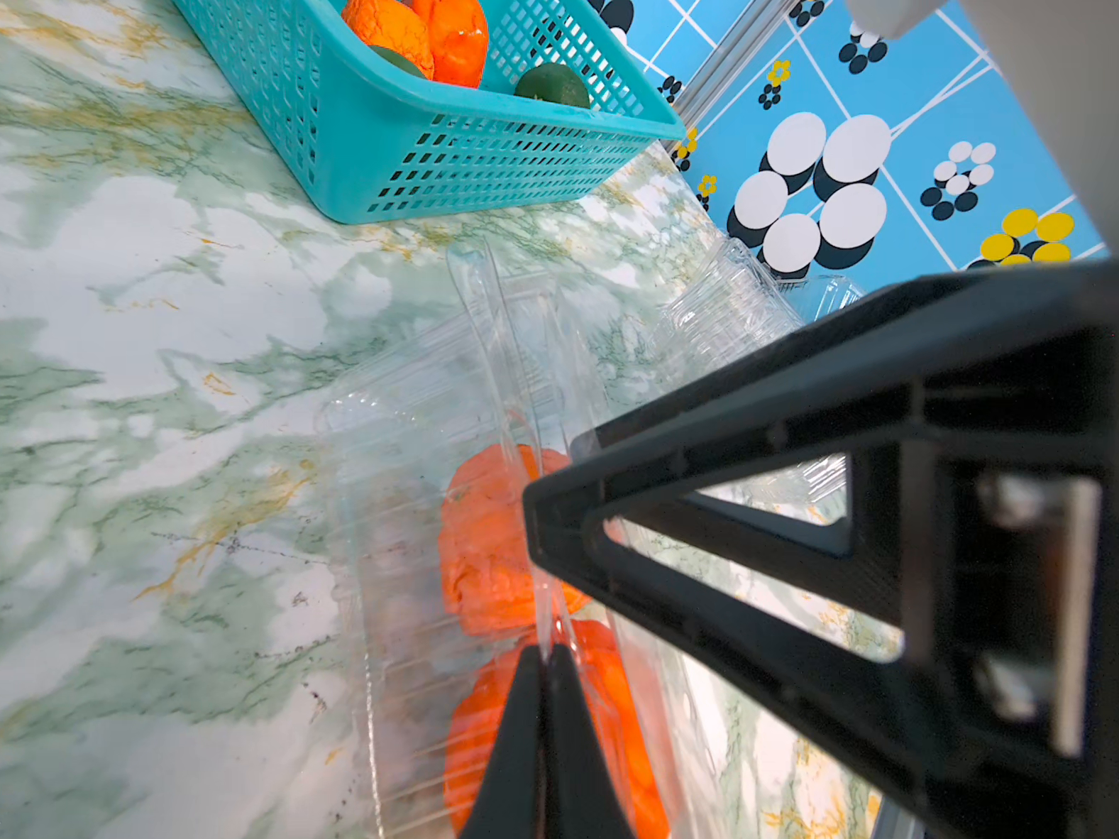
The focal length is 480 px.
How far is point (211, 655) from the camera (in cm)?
15.3
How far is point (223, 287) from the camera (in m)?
0.215
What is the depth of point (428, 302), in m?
0.289
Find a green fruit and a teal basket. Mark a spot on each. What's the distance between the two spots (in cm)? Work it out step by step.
Green fruit: at (553, 84), depth ≈ 41.3 cm
Teal basket: at (397, 146), depth ≈ 22.7 cm
Offset across the image ≈ 16.4 cm
Depth offset = 41.3 - 22.7 = 18.6 cm
Distance = √(offset across the image² + depth offset²) = √(16.4² + 18.6²) = 24.8 cm
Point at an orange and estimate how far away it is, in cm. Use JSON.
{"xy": [458, 30], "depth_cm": 35.8}
